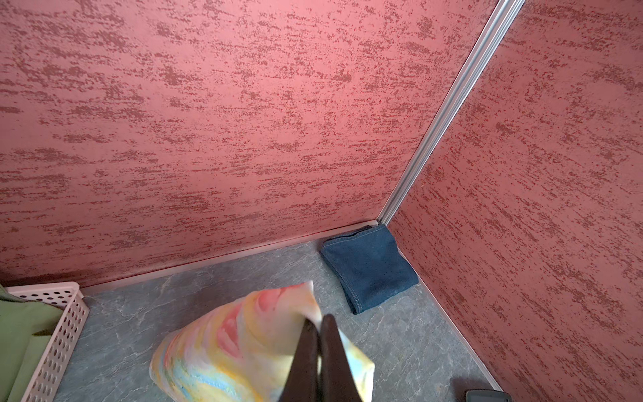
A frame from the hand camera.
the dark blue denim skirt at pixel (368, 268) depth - 66.4 centimeters.
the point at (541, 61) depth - 46.2 centimeters.
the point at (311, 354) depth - 7.2 centimeters.
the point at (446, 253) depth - 69.7 centimeters.
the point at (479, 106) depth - 57.1 centimeters.
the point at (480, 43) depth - 52.4 centimeters.
